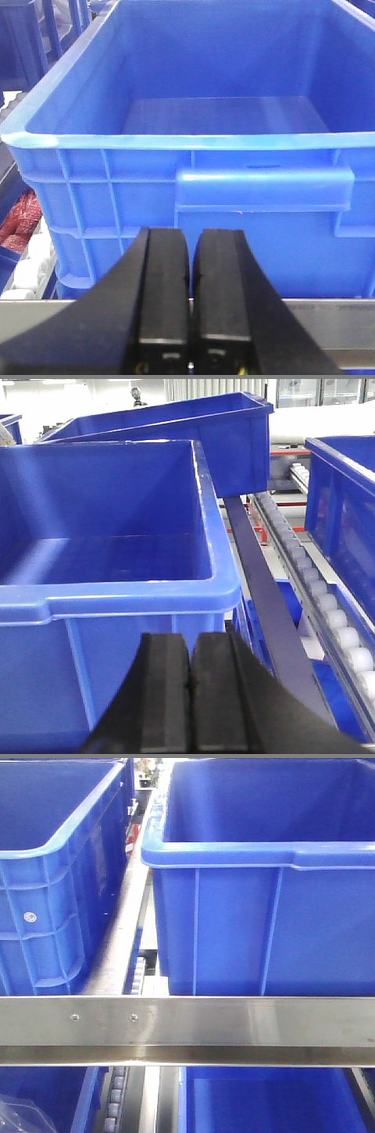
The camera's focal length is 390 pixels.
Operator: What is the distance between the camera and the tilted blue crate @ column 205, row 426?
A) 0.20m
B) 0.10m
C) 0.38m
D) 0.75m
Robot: D
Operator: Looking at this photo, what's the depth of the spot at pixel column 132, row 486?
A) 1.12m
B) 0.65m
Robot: B
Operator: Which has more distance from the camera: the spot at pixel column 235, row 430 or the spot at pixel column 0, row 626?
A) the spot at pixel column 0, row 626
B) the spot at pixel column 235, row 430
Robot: B
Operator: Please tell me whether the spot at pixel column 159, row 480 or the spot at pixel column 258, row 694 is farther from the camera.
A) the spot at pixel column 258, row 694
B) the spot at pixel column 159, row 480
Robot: B
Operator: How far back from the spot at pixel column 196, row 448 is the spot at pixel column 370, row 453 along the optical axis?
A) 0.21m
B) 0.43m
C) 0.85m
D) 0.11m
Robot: D
